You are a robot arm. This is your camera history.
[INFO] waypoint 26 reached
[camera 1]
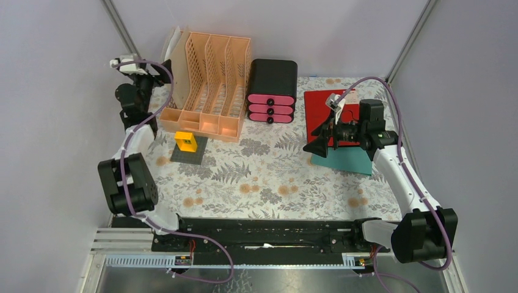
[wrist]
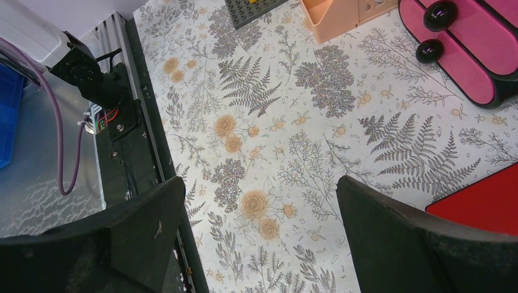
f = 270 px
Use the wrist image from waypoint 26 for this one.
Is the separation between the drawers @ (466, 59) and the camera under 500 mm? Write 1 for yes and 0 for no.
1
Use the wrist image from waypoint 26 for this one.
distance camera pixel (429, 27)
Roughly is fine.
285 mm.
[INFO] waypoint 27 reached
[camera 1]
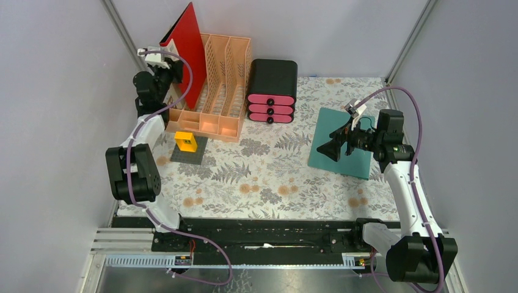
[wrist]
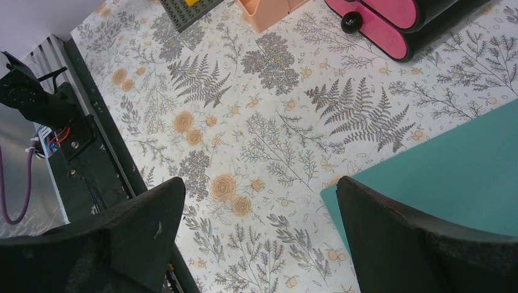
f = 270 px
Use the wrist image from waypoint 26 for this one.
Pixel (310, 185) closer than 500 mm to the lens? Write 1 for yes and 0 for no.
1
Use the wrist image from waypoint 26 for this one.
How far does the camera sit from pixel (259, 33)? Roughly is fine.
501 mm.
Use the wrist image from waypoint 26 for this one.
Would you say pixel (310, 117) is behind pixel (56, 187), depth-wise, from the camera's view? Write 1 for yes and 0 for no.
0
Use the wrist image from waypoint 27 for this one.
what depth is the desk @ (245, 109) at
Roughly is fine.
436 mm.
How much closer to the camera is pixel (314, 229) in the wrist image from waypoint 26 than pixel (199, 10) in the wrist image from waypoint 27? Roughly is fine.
199 mm.
